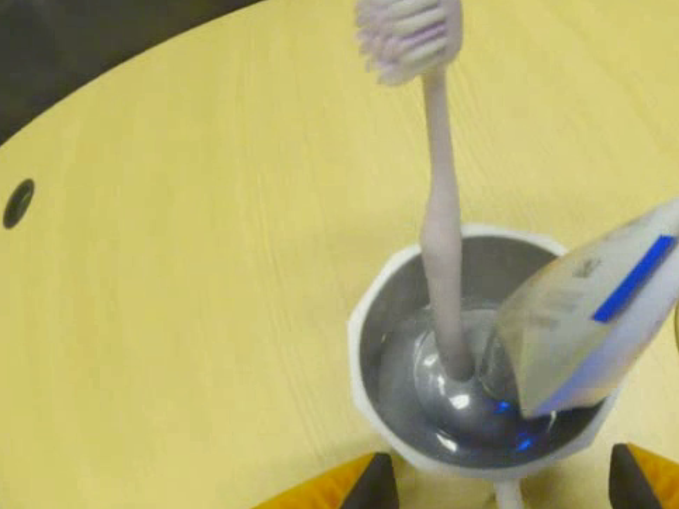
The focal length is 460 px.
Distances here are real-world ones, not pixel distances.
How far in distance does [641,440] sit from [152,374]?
12.19 inches

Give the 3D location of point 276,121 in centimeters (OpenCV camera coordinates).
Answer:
(-5.7, -11.7, 34.2)

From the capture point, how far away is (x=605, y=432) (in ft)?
0.612

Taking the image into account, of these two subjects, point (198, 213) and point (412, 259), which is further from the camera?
point (198, 213)

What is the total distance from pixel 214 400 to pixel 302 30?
0.371 metres

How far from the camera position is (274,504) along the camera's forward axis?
11.5 cm

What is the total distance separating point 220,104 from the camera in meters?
0.377

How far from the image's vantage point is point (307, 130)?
327 millimetres

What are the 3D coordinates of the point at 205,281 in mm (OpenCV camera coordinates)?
(-93, 20, 298)

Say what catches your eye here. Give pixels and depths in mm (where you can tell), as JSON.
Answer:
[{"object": "tabletop", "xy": [18, 203]}, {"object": "pale toothbrush", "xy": [442, 222]}, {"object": "white toothpaste tube", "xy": [610, 300]}, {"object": "white cup", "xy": [373, 321], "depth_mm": 158}, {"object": "yellow desktop", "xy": [167, 321], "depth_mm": 296}]

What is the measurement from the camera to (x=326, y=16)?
15.58 inches

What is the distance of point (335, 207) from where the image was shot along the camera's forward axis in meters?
0.290

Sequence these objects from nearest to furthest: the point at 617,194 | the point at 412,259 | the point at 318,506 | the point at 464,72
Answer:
1. the point at 318,506
2. the point at 412,259
3. the point at 617,194
4. the point at 464,72

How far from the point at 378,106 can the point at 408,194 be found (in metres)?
0.094

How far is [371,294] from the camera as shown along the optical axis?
15.2 centimetres

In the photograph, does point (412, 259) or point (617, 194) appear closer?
point (412, 259)

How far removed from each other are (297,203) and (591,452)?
0.816 ft

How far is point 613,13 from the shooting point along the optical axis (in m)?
0.309
